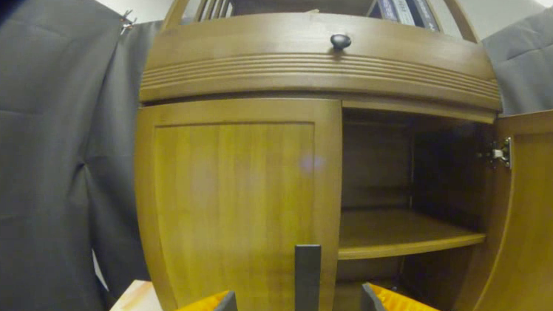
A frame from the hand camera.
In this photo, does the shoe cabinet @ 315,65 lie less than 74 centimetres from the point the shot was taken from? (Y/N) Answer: Y
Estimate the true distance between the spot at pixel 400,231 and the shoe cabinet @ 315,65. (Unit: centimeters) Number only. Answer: 38.6
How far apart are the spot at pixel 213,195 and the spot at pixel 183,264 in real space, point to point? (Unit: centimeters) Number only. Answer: 14.6
